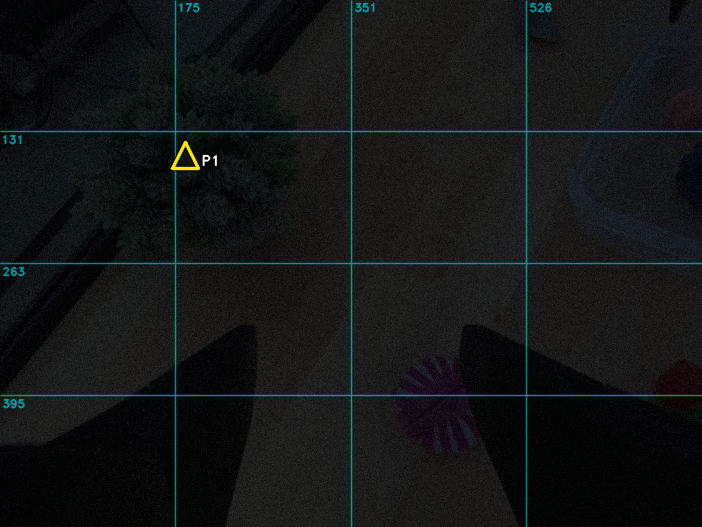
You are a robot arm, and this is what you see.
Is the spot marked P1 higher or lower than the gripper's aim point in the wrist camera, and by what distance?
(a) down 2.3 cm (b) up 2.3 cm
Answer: (b)
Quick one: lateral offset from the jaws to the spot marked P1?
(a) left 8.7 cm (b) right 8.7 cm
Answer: (a)
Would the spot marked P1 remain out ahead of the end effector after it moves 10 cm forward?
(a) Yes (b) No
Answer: (a)
